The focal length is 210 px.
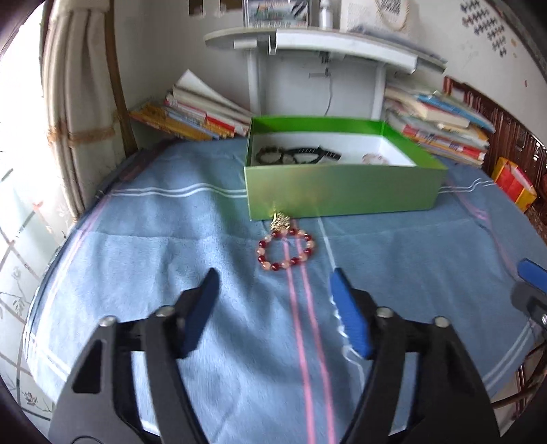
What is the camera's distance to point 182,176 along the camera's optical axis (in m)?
0.340

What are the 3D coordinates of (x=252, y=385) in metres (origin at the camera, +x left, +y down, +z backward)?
(0.016, 0.126, -0.119)

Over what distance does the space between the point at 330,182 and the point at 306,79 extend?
0.451 meters

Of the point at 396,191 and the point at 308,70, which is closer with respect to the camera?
the point at 396,191

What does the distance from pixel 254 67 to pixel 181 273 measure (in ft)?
1.570

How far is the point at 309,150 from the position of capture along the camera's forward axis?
0.353 metres

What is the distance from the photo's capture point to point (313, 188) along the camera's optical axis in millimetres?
226

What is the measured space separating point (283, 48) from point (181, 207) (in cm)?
28.3

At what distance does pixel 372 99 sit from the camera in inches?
20.68

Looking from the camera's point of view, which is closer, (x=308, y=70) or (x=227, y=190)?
(x=227, y=190)

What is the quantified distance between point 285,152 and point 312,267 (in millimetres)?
202

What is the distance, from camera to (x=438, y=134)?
35.6 centimetres

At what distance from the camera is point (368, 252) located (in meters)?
0.212

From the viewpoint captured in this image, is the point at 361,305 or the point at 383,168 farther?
the point at 383,168

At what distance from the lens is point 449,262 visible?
18.8 centimetres

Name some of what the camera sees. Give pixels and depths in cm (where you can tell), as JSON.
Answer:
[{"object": "curtain", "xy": [74, 101]}, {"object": "grey shelf stand", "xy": [307, 45], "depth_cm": 23.2}, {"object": "green box", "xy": [342, 187], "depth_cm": 22.7}, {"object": "gold charm", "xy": [280, 220], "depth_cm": 24.0}]

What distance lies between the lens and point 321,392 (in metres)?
0.112

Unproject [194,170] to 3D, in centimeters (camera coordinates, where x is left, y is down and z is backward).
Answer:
(14.1, -8.2, -35.2)
